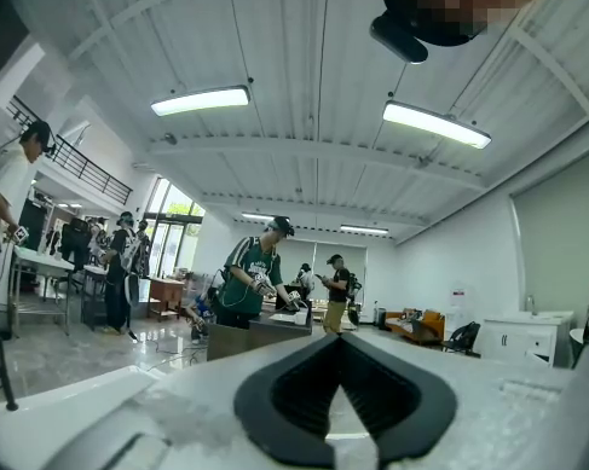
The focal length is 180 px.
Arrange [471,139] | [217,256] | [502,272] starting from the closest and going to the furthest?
[471,139]
[502,272]
[217,256]

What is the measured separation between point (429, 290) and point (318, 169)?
3.31 metres

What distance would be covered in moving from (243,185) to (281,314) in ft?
8.95

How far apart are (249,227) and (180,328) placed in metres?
3.23

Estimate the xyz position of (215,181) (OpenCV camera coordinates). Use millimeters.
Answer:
(-1599, -1058, 3597)

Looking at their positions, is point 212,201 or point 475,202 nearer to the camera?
point 475,202

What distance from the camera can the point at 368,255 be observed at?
15.872 feet

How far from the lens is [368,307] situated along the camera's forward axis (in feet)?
14.99

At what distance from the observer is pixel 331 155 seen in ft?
6.87

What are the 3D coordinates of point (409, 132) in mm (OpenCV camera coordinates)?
(1243, -1197, 1639)

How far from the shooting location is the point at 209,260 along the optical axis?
17.725ft

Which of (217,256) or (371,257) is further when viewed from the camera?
(217,256)

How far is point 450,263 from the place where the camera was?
2.56 m

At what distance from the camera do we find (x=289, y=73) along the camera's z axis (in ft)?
4.52

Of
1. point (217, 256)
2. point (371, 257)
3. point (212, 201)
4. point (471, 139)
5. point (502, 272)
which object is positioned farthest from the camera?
point (217, 256)

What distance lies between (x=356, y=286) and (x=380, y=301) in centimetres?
265.8

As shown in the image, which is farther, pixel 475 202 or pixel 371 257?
pixel 371 257

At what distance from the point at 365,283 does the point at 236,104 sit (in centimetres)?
481.8

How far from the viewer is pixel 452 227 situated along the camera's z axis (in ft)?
8.56

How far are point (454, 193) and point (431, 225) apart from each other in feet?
3.15

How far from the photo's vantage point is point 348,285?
2.56 metres

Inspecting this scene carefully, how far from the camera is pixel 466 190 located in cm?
212.3

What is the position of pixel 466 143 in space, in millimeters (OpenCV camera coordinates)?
(1601, -934, 1167)
